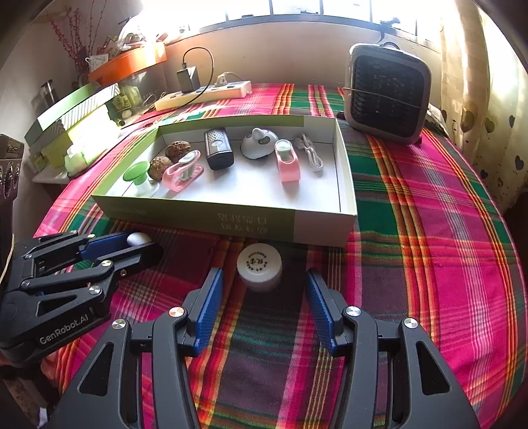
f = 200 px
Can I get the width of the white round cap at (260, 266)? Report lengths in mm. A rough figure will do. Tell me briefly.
26 millimeters
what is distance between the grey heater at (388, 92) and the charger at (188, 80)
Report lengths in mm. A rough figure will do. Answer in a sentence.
My estimate is 434 millimeters.
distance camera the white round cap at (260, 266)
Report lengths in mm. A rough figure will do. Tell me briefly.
117 millimeters from the camera.
